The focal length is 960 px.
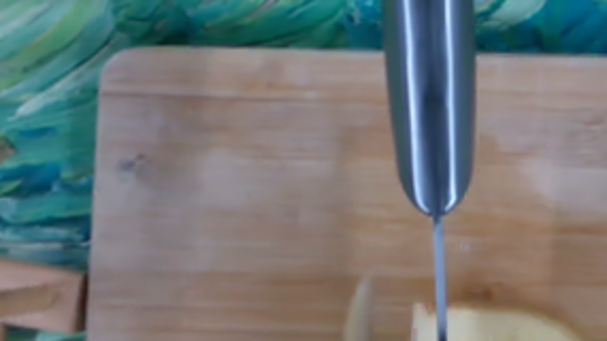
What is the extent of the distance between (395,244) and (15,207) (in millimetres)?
125

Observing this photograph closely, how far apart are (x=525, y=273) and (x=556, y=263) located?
0.01m

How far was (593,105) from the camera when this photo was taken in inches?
13.08

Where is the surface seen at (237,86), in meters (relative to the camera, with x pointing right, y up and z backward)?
(-0.020, 0.027, -0.352)

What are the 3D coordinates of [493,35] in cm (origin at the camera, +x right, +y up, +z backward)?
(6.0, 4.4, -34.9)

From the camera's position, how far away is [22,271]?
0.36m

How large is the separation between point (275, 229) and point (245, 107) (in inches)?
1.52

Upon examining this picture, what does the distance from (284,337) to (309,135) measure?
0.06 metres

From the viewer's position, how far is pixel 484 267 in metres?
0.34

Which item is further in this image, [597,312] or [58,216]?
[58,216]

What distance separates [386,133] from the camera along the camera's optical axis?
0.34m

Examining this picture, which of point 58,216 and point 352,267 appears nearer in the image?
point 352,267

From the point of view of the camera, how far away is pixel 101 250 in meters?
0.36

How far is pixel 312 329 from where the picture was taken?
34.4 centimetres

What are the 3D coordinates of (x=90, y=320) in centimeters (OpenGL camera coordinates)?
(-6.3, -4.5, -35.6)

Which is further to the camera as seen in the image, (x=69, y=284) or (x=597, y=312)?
(x=69, y=284)

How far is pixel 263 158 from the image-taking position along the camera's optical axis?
1.145 ft

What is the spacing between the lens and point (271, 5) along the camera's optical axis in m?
0.36

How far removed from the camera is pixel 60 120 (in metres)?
0.38

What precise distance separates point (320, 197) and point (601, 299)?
90 millimetres

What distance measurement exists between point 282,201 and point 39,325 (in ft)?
0.27
